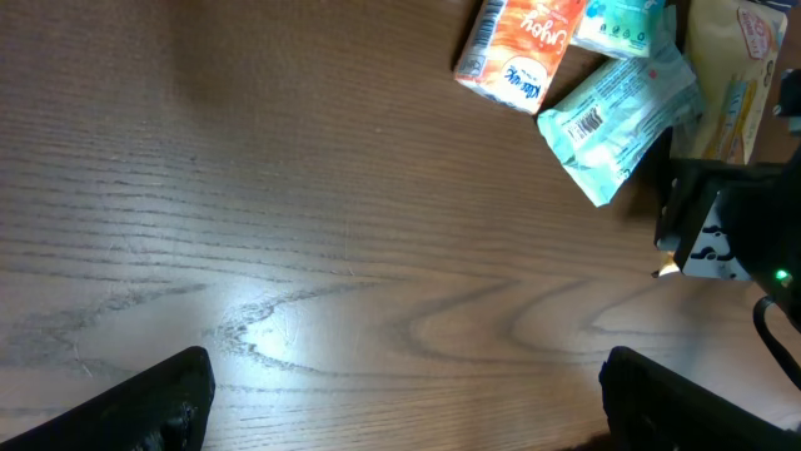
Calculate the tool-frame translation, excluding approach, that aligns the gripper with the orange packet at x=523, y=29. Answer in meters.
right by 0.065 meters and up by 0.072 meters
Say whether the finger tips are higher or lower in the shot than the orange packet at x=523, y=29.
lower
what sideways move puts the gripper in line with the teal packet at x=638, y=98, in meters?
right by 0.156 meters
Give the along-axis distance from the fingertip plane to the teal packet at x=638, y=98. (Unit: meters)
0.207 meters
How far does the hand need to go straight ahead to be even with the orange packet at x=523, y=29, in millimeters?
173 millimeters
